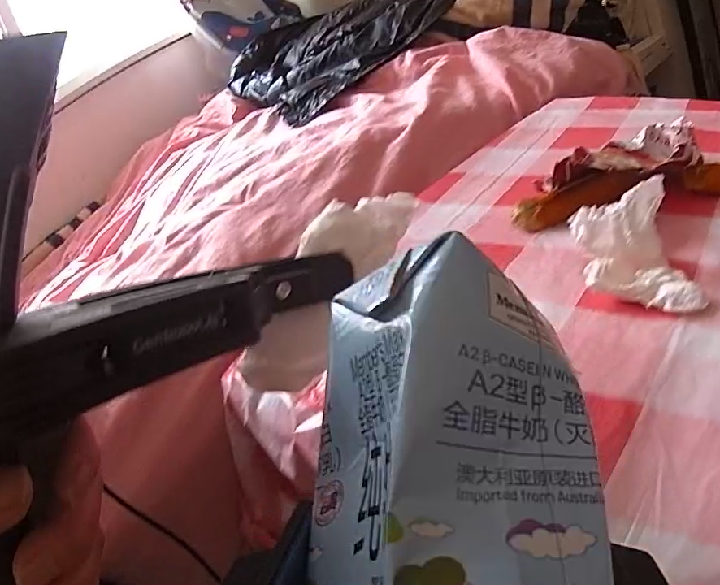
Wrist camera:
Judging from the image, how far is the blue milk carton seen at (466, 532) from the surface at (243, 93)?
1.366m.

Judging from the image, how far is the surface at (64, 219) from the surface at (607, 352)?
1.514m.

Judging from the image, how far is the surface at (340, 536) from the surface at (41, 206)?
1.556m.

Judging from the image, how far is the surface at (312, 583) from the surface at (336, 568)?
0.008m.

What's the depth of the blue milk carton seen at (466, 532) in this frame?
0.072m.

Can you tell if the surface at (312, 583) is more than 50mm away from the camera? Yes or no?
Yes.

